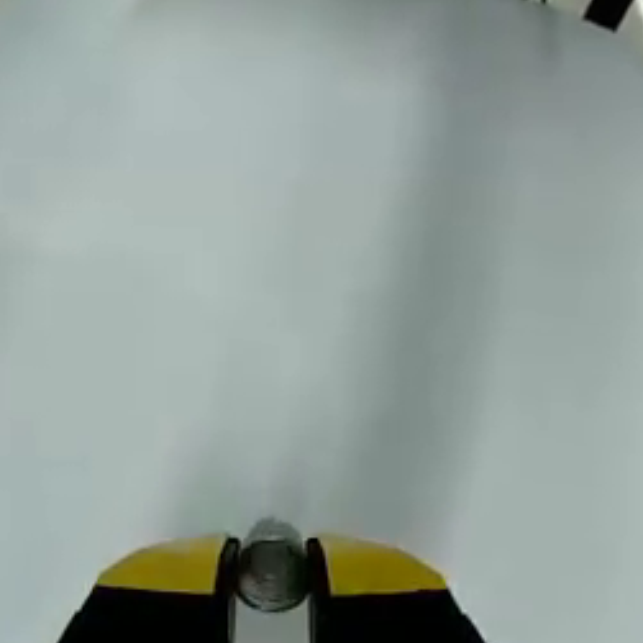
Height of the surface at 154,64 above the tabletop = 0.0 in.
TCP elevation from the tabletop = 1.9 in.
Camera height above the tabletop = 7.4 in.
